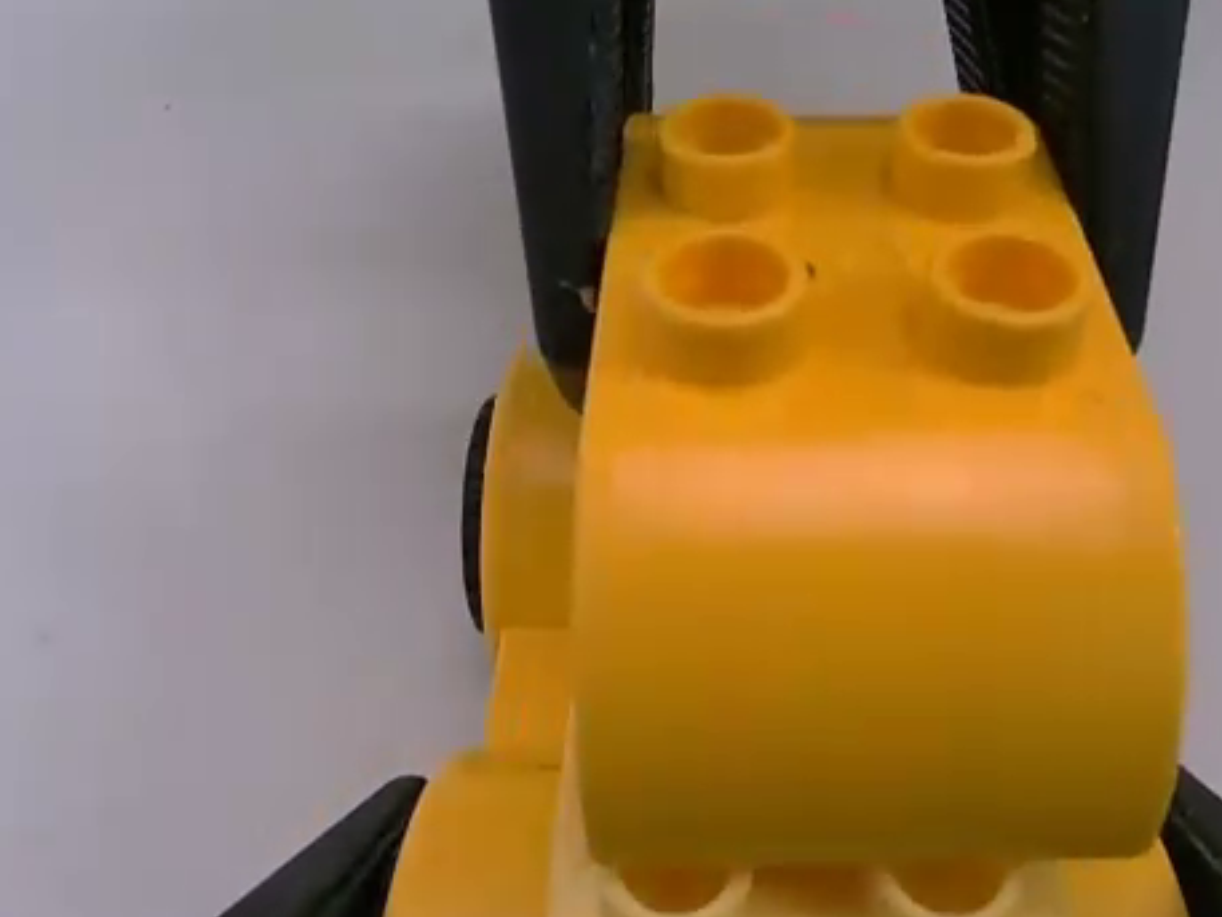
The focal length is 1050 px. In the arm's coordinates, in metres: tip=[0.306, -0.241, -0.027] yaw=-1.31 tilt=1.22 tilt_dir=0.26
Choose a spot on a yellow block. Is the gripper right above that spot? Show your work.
Yellow block: at (881, 629)
Where the gripper would land: (769, 829)
Error right in the picture ≈ 0.006 m
Error up in the picture ≈ -0.009 m (measured in the arm's xy plane; from this camera angle, the point appears above the landing spot)
Picture right, in the arm's axes = (cos(yaw), sin(yaw)) = (cos(-1.31), sin(-1.31)) = (0.258, -0.966)
Picture up, in the arm's axes = (-sin(yaw), cos(yaw)) = (0.966, 0.258)
Move = error right × picture right + error up × picture up = 0.006 × (0.258, -0.966) + (-0.009) × (0.966, 0.258) = (-0.007, -0.008) m
Goal = tip + move = (0.306, -0.241) + (-0.007, -0.008) = (0.299, -0.249) m
Distance to move = √((-0.007)² + (-0.008)²) = 0.011 m
Lined up (within 0.02 m)? 0.011 < 0.02, so yes
